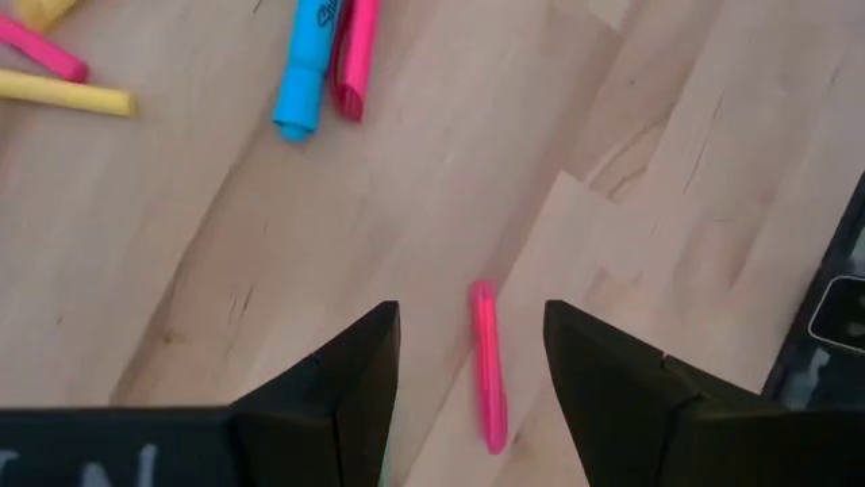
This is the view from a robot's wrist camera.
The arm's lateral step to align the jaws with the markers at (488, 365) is 16 millimetres right.
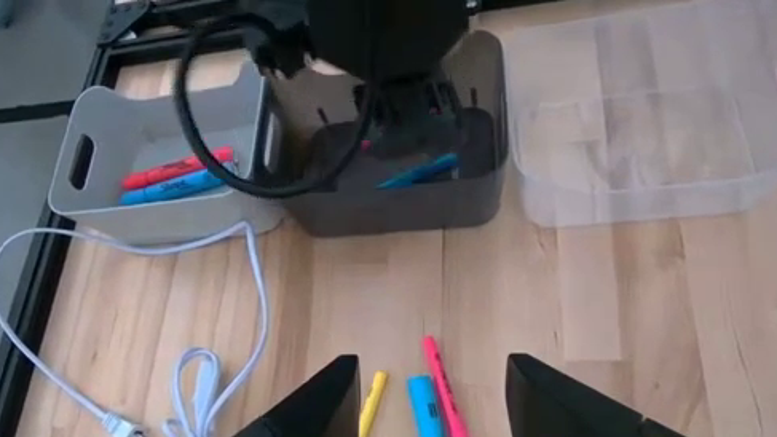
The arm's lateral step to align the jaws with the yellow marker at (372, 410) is 25 millimetres left.
